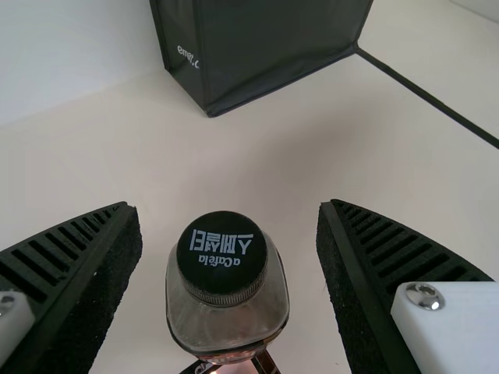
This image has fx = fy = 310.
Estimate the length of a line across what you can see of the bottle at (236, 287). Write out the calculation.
Real size ≈ 6.2 cm
Edge pixels: (166, 287), (286, 287)
Size in the image = 286 - 166 = 120 px
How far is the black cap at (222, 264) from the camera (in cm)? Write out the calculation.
Real size ≈ 4.0 cm
Edge pixels: (222, 211), (222, 305)
Size in the image = 305 - 211 = 94 px
Depth = focal length · real size / size in the image = 310 · 4.0 / 94 = 13.2 cm
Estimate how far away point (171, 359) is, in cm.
25.0
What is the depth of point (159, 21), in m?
0.393
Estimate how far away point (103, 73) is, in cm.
41.9
